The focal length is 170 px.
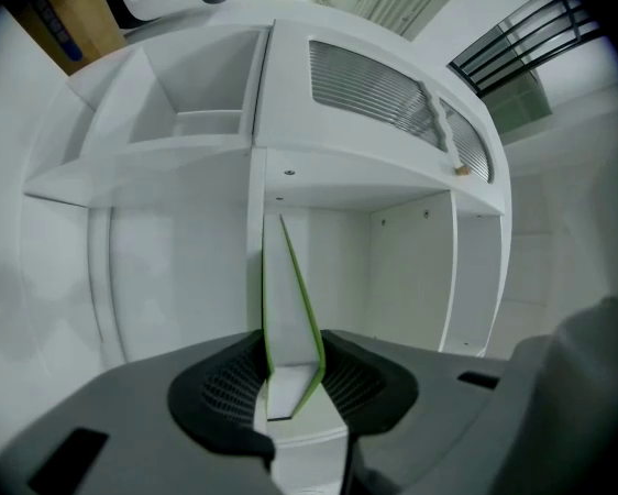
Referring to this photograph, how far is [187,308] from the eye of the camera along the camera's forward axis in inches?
13.17

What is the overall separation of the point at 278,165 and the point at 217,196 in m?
0.186

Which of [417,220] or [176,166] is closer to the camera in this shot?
[176,166]

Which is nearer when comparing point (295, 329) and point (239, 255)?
point (295, 329)

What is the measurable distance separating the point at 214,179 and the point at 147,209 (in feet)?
0.893

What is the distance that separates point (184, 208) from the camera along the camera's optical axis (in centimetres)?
33.1

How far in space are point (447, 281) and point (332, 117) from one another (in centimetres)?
30.7

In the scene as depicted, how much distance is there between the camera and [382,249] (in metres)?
0.415

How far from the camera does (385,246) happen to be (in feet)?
1.323

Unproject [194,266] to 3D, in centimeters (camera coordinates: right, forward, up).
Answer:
(-27.4, 34.2, -4.5)

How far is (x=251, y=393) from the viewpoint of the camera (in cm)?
7.0

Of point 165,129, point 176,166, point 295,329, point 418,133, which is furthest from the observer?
point 165,129

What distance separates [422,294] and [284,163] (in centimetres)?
33.7

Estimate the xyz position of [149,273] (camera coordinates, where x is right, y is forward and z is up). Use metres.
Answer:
(-0.397, 0.306, -0.062)

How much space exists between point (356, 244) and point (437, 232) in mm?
206

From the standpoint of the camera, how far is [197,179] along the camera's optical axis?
0.697 feet

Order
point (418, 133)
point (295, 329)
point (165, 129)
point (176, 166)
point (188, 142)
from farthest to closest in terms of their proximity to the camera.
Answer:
point (165, 129)
point (418, 133)
point (176, 166)
point (188, 142)
point (295, 329)

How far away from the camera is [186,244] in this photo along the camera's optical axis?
337 millimetres

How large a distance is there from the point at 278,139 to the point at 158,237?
15.18 inches

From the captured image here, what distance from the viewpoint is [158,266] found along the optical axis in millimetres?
315

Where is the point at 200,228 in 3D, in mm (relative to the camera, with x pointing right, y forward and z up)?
(-256, 346, 48)

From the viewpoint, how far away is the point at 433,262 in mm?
276

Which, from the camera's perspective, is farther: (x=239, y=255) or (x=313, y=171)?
(x=239, y=255)
